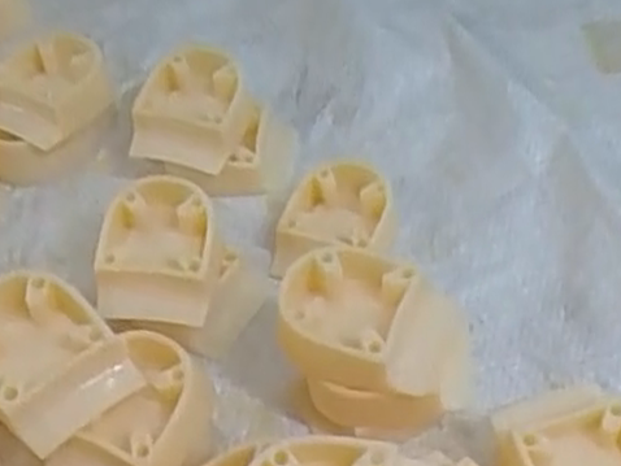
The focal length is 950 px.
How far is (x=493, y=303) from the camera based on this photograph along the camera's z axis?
1.315 ft

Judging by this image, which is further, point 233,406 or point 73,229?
point 73,229

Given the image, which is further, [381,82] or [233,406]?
[381,82]

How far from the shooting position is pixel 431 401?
0.333 metres

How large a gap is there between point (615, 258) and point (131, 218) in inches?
8.17

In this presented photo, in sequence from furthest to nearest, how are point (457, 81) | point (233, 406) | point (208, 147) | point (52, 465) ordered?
1. point (457, 81)
2. point (208, 147)
3. point (233, 406)
4. point (52, 465)

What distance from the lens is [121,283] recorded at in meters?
0.387

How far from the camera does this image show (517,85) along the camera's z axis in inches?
18.38

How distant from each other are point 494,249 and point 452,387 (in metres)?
0.072

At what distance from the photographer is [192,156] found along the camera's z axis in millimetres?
439

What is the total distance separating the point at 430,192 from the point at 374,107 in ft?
0.185

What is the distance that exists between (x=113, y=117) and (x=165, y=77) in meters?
0.046

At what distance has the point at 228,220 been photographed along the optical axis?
1.479 ft

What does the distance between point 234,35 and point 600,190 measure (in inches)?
8.80

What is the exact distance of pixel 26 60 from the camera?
49.1 cm

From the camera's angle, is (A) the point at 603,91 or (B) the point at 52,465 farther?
(A) the point at 603,91

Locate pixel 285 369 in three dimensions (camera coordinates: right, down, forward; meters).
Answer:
(-0.010, 0.057, 0.390)

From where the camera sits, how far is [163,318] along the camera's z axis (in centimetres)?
38.8

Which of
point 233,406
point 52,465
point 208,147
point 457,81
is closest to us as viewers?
point 52,465

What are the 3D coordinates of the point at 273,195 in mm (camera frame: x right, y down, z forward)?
(-17, -17, 452)

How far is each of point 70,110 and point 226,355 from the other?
17.1 cm

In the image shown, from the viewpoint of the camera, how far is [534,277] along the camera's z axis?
40.6cm

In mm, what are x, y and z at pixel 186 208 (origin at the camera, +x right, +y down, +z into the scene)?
(-50, -10, 396)
